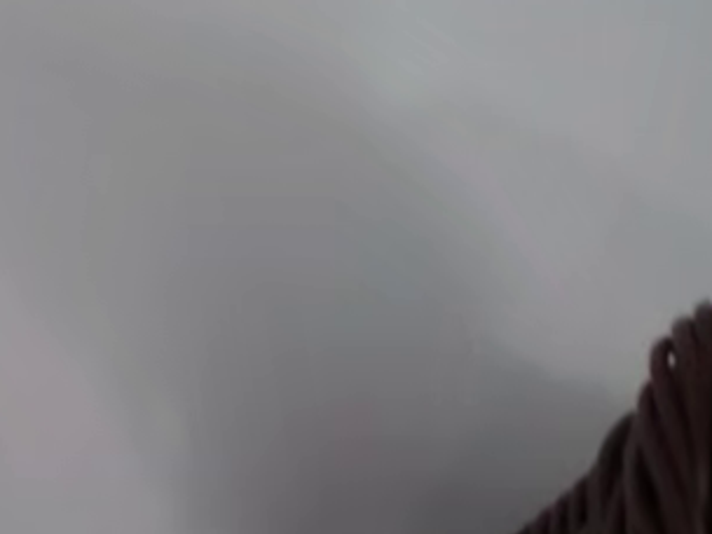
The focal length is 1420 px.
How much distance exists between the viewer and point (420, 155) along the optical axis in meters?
0.32

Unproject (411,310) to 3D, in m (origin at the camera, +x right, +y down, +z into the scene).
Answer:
(0.012, 0.009, 0.300)

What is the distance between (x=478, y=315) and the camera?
1.015ft

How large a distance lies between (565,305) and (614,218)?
0.03 m

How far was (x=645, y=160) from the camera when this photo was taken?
36.0 cm

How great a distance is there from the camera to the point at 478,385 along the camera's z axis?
11.85 inches

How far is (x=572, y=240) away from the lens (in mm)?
334

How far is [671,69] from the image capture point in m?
0.38

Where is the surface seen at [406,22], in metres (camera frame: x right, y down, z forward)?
(0.012, -0.058, 0.336)

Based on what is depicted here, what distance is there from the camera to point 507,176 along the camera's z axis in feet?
1.09

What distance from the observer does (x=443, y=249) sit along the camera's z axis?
31.2cm

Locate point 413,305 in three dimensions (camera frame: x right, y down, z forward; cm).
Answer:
(1.2, 0.8, 30.0)

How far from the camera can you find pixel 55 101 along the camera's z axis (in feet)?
0.90
